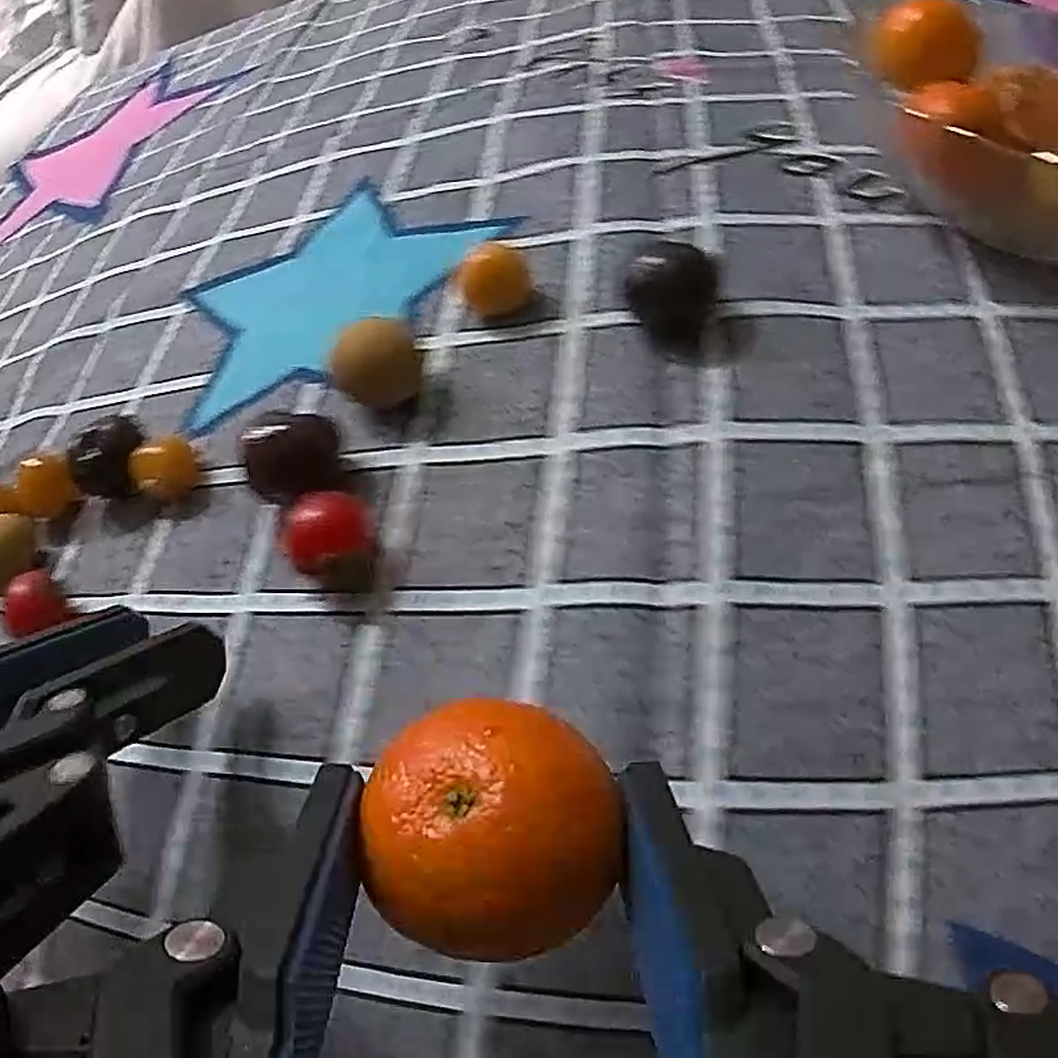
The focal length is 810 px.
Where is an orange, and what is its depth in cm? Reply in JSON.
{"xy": [487, 805], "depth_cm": 10.0}
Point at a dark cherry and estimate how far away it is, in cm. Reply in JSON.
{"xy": [291, 452], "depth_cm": 19.9}
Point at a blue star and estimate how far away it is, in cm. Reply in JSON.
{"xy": [283, 309], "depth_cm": 26.2}
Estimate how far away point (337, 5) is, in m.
0.442
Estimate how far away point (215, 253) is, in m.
0.299
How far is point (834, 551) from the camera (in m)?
0.163
